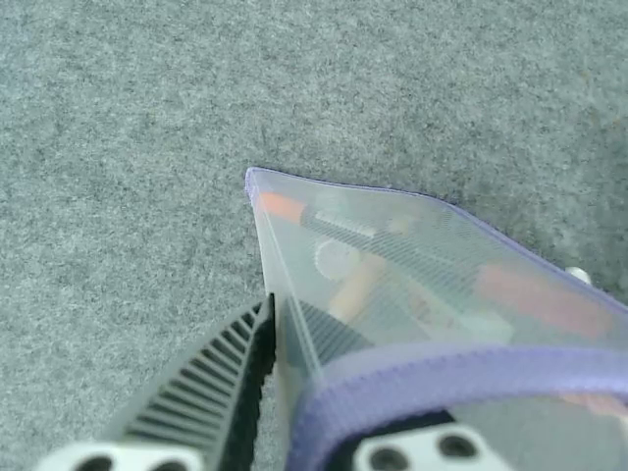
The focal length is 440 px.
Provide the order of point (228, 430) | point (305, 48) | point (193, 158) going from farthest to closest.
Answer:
1. point (305, 48)
2. point (193, 158)
3. point (228, 430)

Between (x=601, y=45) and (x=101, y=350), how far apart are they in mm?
393

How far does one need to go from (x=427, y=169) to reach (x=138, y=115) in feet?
0.606

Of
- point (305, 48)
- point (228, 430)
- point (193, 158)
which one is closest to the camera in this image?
point (228, 430)

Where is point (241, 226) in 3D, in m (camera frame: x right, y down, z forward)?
(-0.043, -0.006, 0.269)

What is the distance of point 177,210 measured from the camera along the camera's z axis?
10.47 inches

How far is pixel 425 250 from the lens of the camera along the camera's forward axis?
0.218 m

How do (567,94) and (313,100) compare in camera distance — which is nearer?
(313,100)

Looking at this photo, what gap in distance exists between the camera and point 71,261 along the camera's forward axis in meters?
0.254

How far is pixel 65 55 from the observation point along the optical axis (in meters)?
0.274

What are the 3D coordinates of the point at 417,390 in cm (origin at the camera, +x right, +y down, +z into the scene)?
(2.2, 3.2, 9.3)

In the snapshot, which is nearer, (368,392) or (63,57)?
(368,392)

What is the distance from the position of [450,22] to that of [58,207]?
28.2 centimetres

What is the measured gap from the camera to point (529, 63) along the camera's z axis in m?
0.312

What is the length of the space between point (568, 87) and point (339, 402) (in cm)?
31.4

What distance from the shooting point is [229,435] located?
0.084 meters

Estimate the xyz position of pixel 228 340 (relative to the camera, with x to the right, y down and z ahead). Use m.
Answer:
(-0.022, 0.027, 0.113)

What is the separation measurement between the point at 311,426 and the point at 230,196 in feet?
0.647

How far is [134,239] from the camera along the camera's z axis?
0.260 meters

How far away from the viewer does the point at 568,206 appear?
0.296m

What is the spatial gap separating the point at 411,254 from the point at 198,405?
141 mm

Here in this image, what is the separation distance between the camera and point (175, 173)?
27.0cm

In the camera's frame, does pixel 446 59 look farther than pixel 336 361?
Yes
